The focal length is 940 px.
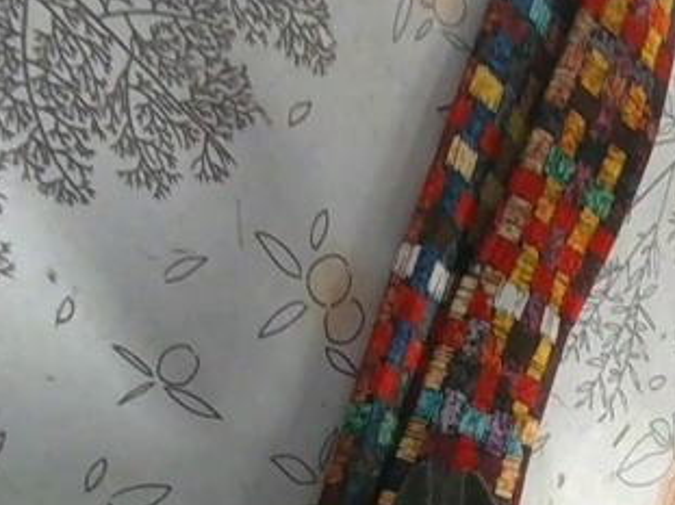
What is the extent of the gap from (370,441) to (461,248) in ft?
0.133

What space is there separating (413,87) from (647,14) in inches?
2.52

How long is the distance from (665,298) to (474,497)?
0.126m

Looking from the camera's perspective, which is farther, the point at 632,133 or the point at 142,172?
the point at 632,133

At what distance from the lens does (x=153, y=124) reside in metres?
0.144

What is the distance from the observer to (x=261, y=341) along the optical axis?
0.512 ft

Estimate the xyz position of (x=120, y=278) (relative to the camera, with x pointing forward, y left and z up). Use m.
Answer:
(0.141, 0.031, -0.004)

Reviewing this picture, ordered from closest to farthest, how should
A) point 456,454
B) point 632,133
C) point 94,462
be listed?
point 94,462, point 456,454, point 632,133

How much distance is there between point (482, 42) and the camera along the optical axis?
0.183 m

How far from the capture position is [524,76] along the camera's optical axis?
0.185m

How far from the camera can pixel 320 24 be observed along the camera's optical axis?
0.162m

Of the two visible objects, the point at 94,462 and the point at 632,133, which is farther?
the point at 632,133

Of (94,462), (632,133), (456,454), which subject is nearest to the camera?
(94,462)

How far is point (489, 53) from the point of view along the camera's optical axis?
0.597 ft

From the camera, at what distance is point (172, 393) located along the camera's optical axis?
0.146 m

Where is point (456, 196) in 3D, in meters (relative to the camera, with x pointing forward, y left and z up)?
(0.176, -0.023, 0.010)

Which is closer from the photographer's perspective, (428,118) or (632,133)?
(428,118)

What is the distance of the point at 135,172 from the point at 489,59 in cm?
7.5

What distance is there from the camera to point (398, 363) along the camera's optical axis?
169 millimetres

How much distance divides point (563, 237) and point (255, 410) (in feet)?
0.250

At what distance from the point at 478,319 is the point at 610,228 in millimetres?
44

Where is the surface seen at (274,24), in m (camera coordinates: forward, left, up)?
(0.156, 0.009, 0.036)

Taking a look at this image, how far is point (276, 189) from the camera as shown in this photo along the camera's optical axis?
0.516ft
